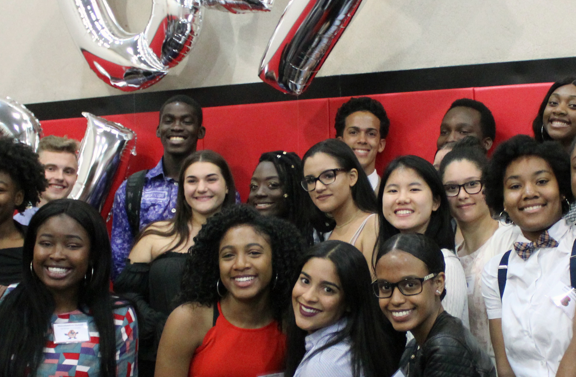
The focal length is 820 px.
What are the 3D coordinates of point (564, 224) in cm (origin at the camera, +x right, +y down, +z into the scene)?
(76, 10, 218)

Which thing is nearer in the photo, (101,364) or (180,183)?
(101,364)

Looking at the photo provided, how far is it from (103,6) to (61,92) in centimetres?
93

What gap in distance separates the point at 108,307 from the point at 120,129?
2.26m

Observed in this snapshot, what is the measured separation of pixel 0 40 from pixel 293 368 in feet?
13.9

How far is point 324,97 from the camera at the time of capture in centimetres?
433

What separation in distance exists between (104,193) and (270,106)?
0.99 m

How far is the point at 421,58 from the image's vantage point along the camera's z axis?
13.2 ft

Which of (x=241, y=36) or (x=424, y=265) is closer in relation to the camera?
(x=424, y=265)

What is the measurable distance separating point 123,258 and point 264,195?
37.6 inches

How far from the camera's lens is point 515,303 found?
2.17m

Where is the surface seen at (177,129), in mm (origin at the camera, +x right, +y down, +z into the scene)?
(-558, -301, 4319)

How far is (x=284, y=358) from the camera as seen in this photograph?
8.36 feet

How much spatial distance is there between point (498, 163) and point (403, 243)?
0.46 m

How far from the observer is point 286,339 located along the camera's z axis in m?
2.53

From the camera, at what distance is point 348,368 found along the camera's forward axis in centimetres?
222

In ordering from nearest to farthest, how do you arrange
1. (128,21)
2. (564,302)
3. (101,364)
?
(564,302) → (101,364) → (128,21)

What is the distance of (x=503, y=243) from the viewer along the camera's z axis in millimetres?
2484

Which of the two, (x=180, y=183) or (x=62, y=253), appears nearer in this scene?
(x=62, y=253)

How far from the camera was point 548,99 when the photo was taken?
3.11 m

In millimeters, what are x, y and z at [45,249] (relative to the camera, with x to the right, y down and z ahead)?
(-704, 181, 2522)

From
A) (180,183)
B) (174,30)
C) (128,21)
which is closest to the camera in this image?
(180,183)

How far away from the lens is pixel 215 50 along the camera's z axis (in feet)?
15.8
